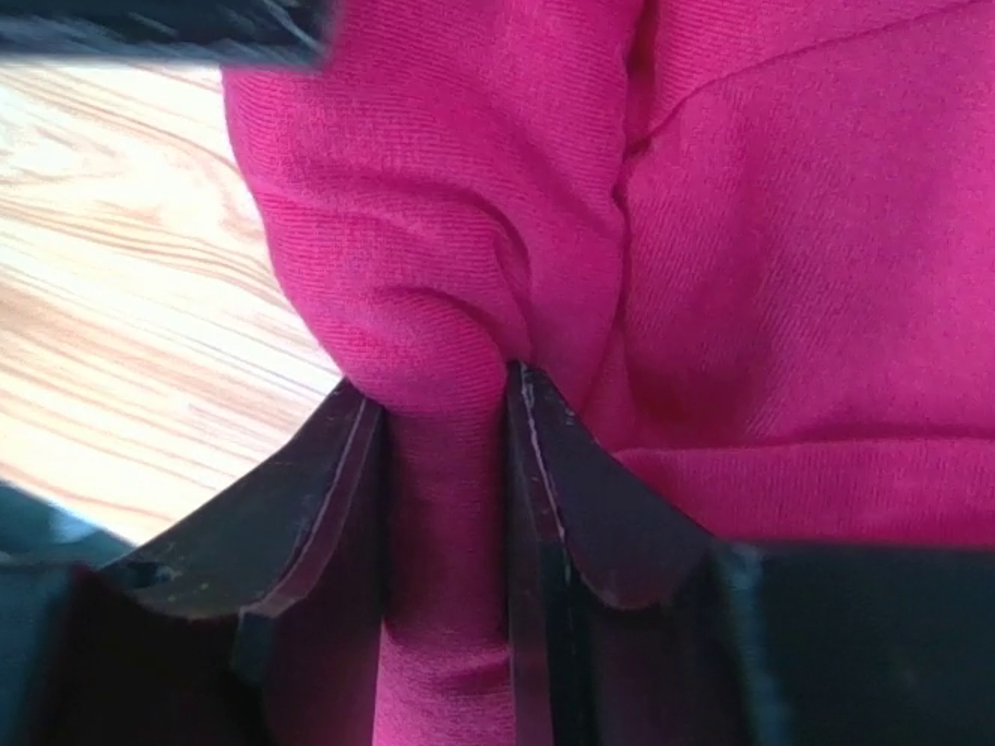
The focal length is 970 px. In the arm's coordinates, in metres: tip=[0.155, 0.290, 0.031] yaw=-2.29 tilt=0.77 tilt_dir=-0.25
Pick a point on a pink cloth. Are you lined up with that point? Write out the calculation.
Pink cloth: at (853, 119)
Where the gripper would land if lowered straight down: (462, 374)
Gap right in the image ~ 0.056 m
Gap up in the image ~ 0.041 m
Image right, in the arm's axes = (cos(yaw), sin(yaw)) = (cos(-2.29), sin(-2.29)) = (-0.659, -0.752)
Image up, in the arm's axes = (-sin(yaw), cos(yaw)) = (0.752, -0.659)
Move = gap right * image right + gap up * image up = 0.056 * (-0.659, -0.752) + 0.041 * (0.752, -0.659) = (-0.006, -0.069) m
Target = tip + move = (0.155, 0.290) + (-0.006, -0.069) = (0.149, 0.221) m
Length of the move = sqrt((-0.006)**2 + (-0.069)**2) = 0.069 m
Lined up (within 0.02 m)? 0.069 >= 0.02, so no
